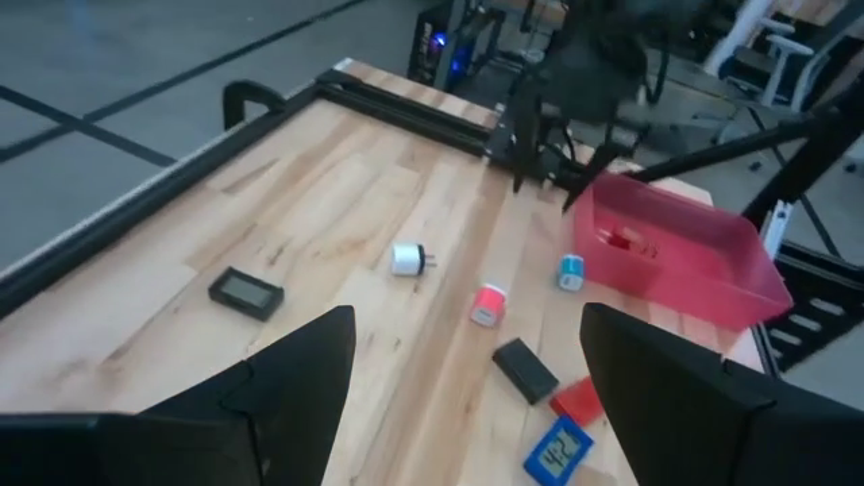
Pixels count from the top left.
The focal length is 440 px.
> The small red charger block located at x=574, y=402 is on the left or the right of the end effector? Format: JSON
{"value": "right"}
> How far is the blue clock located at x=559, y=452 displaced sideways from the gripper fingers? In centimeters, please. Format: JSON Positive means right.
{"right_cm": 9.9}
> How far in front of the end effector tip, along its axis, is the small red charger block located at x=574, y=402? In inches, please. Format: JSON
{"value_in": 9.7}
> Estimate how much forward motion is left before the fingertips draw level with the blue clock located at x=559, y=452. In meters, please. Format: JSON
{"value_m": 0.201}
